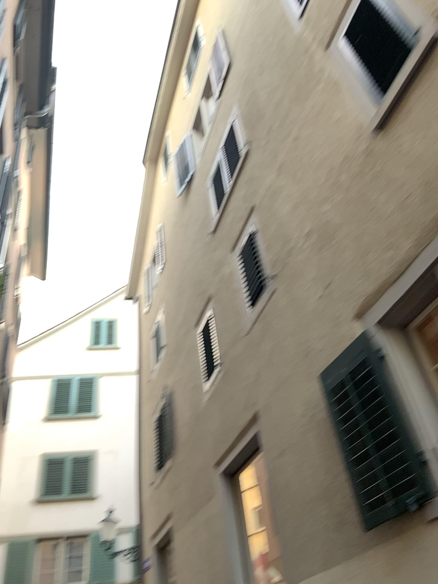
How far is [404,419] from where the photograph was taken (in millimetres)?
3650

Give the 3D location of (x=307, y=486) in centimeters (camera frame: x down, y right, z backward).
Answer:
(192, 86, -481)

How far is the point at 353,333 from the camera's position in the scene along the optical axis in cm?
438

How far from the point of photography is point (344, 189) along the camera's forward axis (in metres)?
4.75

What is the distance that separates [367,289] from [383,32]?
2.33 meters

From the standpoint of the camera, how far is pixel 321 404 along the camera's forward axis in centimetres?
471

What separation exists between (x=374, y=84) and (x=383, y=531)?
383cm

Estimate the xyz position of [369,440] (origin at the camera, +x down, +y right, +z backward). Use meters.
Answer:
(1.18, 1.18, -3.87)

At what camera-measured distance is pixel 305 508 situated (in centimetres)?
483

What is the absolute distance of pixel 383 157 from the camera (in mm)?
4254

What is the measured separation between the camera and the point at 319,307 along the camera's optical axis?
194 inches

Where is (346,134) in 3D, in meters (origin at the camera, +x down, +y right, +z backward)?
(-1.54, 1.25, -4.84)

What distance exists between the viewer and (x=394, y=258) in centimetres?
399

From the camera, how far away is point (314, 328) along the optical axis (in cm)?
495
